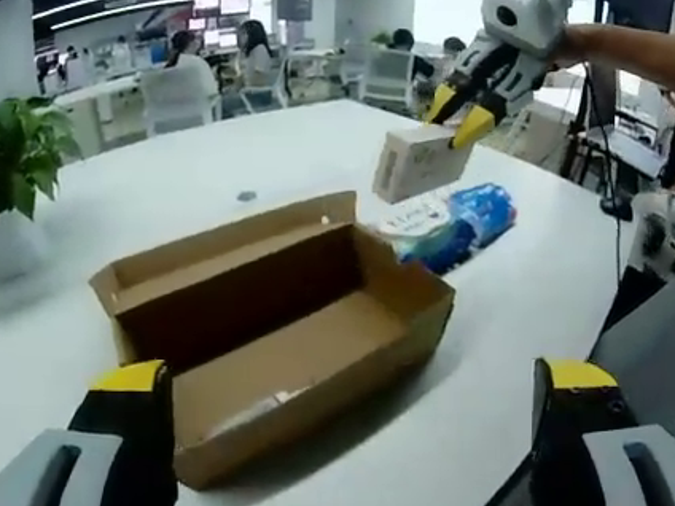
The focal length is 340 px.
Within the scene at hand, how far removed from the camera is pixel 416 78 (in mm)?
3091

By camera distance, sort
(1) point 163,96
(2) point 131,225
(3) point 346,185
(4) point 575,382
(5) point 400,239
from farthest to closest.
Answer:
1. (1) point 163,96
2. (3) point 346,185
3. (2) point 131,225
4. (5) point 400,239
5. (4) point 575,382

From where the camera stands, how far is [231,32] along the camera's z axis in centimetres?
286.3

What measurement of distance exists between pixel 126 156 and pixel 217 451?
0.93 m

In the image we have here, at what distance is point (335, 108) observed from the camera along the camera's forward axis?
1.18 meters

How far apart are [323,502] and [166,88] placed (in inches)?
97.46

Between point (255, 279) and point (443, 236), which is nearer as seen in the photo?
point (255, 279)

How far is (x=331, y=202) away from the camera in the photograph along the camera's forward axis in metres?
0.44

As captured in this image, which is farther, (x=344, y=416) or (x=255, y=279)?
(x=255, y=279)

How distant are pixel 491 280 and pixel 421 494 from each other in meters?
0.31

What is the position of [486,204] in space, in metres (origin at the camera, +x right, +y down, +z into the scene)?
(0.239, -0.075, 0.502)

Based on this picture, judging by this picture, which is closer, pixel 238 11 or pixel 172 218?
pixel 172 218

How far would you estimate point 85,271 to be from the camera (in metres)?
0.43

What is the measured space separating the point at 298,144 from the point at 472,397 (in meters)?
0.75

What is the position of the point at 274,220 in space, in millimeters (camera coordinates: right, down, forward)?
(-96, -49, 506)

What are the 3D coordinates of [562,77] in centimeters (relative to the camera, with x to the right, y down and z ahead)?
(297.2, -223.7, 325.4)

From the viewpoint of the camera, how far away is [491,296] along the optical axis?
41.8 cm

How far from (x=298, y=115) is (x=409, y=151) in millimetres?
963

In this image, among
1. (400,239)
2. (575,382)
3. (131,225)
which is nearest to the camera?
(575,382)

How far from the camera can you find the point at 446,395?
1.009 feet

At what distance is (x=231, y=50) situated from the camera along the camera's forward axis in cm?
290.3

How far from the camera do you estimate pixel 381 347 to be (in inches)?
10.03

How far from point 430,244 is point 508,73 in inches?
9.18
